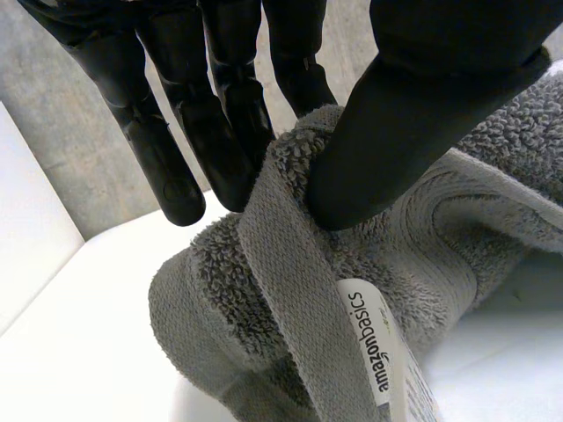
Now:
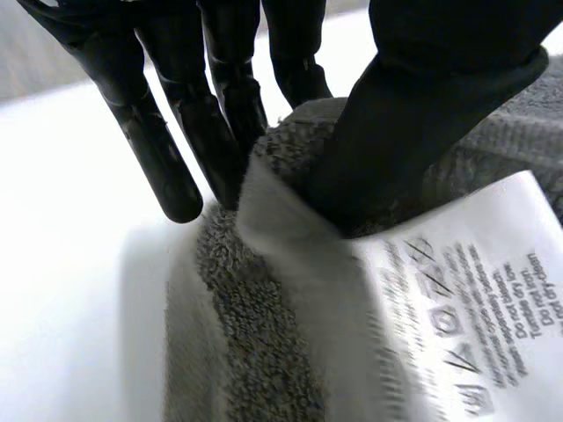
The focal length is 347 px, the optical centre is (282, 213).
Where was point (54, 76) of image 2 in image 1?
[153, 200]
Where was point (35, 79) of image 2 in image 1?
[138, 204]
